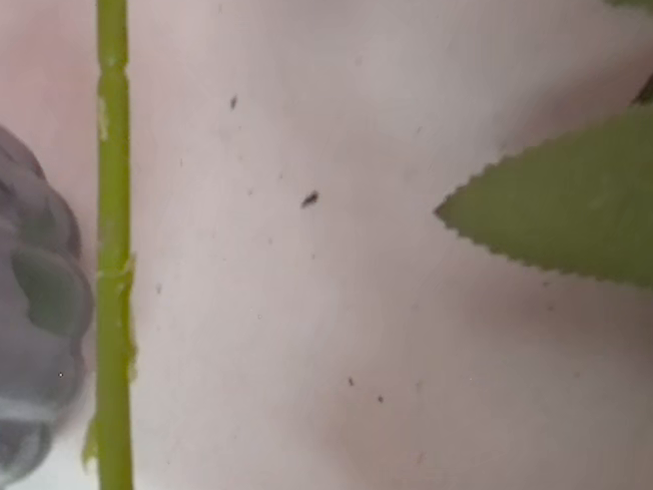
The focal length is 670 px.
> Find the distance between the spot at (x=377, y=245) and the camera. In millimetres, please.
169 mm
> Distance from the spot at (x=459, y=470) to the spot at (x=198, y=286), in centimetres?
7 cm
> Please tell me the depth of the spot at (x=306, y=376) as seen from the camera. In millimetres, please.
162 mm
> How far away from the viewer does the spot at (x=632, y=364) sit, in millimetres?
161 mm
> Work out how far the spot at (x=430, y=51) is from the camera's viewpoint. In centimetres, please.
18 cm
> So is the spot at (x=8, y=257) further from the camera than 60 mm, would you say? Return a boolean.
true
